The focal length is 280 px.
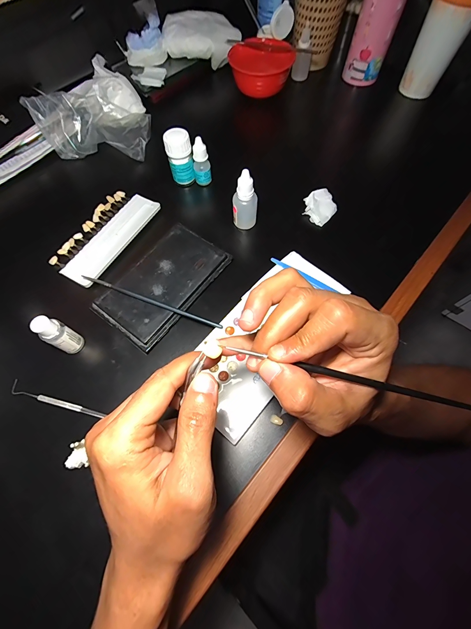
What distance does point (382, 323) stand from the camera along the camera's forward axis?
0.528ft

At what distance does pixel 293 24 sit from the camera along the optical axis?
472 millimetres

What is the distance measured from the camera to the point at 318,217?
1.222 feet

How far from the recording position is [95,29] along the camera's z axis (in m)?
0.484

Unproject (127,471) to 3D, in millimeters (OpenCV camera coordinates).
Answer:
(-57, 83, 148)

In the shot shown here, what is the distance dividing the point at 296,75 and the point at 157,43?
24.4cm

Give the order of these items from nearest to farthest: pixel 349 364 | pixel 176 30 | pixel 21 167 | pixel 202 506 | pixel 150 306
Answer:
pixel 202 506, pixel 349 364, pixel 150 306, pixel 21 167, pixel 176 30

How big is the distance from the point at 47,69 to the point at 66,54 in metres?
0.043

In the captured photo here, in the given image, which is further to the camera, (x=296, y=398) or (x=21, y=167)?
(x=21, y=167)

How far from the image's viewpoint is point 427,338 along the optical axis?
3.641 feet

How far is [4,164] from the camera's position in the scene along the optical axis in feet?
1.349

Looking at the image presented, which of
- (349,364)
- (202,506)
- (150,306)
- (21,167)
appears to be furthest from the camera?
(21,167)

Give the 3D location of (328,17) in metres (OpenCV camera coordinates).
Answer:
(0.150, -0.479, 0.450)

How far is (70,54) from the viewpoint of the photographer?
0.490 m

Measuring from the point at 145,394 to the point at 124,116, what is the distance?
46.7 cm

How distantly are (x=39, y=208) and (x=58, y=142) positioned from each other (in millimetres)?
102

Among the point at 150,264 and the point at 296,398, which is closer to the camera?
the point at 296,398

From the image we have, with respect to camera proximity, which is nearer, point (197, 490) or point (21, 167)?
point (197, 490)

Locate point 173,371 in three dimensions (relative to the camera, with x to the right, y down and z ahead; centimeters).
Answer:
(-3.9, 3.6, 17.3)

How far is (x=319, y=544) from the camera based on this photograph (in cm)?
41.8

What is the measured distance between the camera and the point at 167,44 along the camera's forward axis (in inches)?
18.89

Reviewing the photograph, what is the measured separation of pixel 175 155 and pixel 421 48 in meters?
0.413

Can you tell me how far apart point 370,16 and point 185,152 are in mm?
360
